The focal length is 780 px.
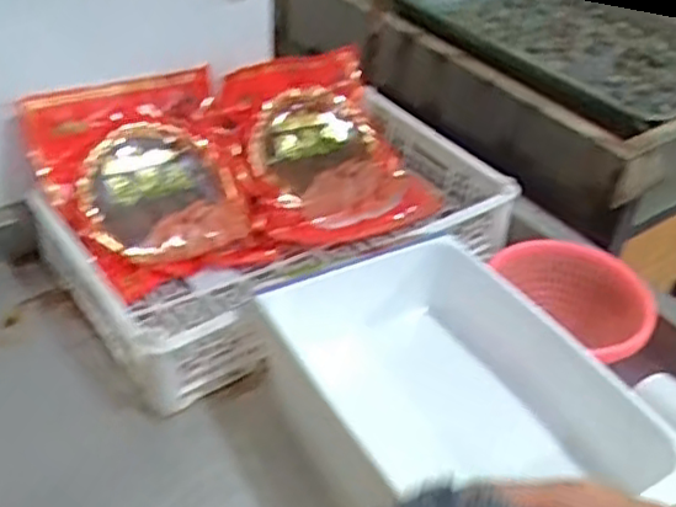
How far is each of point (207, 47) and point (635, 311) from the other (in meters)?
0.594

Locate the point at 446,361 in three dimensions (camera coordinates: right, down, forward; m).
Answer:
(0.099, 0.098, 0.706)

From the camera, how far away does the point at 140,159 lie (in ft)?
2.774

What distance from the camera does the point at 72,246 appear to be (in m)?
0.764

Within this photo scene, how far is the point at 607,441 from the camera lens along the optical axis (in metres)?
0.615

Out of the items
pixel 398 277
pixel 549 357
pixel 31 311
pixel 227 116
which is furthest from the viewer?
pixel 227 116

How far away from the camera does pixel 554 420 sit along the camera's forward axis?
659mm

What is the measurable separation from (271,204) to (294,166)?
52mm

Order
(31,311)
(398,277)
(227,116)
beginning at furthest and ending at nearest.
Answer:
(227,116) > (31,311) > (398,277)

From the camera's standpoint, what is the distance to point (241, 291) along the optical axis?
817 mm

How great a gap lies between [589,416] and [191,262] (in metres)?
0.421

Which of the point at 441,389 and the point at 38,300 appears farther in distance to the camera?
the point at 38,300

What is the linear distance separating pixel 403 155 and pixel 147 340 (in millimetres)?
439

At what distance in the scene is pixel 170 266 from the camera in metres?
0.819

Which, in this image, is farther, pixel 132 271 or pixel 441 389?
pixel 132 271

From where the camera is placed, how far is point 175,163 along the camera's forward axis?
867 millimetres

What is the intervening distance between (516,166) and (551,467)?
0.553 metres

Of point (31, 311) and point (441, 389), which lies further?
point (31, 311)

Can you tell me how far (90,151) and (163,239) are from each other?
4.64 inches

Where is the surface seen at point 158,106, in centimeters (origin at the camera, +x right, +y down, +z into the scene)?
(-19.5, -15.9, 85.1)

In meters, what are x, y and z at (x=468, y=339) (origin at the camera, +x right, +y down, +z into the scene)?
(0.120, 0.079, 0.712)

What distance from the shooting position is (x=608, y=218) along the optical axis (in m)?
1.062

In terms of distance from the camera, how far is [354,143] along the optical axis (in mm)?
940
